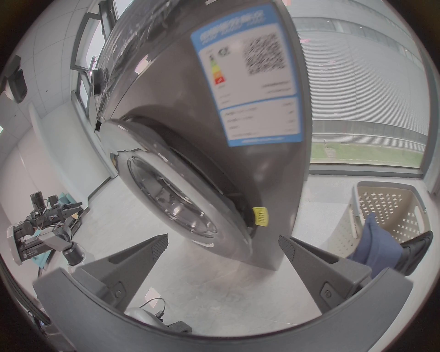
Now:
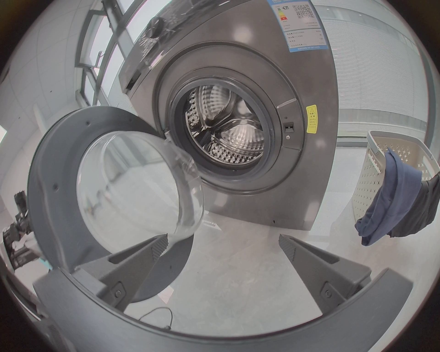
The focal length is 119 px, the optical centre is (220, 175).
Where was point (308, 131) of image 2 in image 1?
[257, 224]
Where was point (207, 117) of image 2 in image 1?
hidden
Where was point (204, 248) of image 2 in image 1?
[179, 272]
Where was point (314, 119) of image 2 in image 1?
[263, 217]
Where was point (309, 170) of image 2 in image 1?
[263, 244]
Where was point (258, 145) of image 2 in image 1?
hidden
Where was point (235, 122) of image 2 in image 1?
hidden
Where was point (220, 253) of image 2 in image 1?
[193, 279]
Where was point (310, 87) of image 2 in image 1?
[260, 191]
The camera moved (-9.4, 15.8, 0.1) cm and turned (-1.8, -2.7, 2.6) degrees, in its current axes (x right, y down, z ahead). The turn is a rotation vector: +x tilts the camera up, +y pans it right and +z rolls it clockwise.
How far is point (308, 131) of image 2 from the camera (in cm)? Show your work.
In image 1: (257, 224)
Lens distortion: too large to triangulate
Depth by eye ~ 19.1 cm
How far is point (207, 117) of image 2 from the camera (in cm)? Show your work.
In image 1: hidden, so can't triangulate
Depth by eye ~ 61.4 cm
